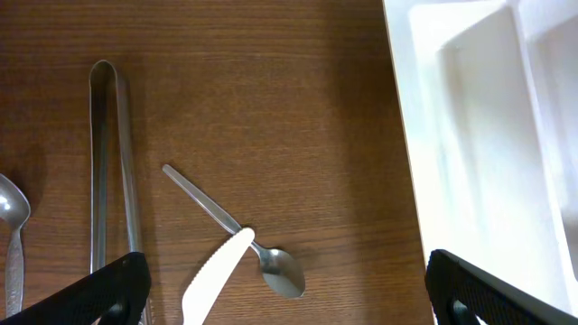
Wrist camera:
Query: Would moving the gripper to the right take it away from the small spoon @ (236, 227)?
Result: yes
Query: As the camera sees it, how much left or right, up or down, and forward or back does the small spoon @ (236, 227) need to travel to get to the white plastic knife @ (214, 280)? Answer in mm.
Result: 15 to the left, then 38 down, then 7 back
